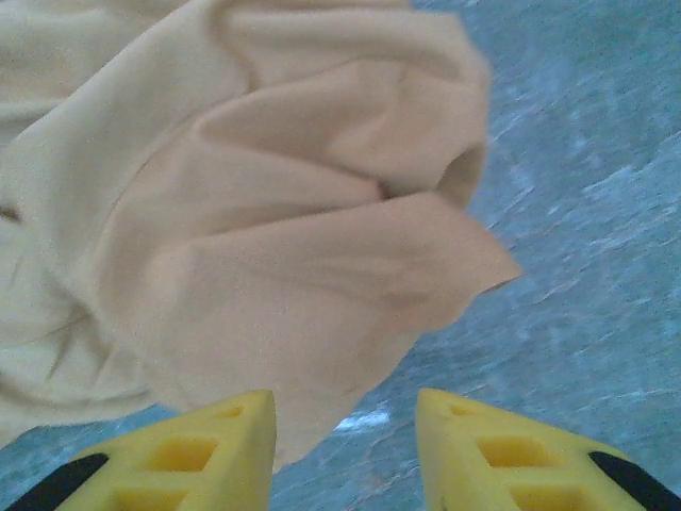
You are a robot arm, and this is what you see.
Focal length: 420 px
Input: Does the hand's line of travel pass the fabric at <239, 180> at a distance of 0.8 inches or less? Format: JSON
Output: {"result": false}
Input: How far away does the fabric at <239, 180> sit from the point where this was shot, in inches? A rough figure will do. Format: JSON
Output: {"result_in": 5}
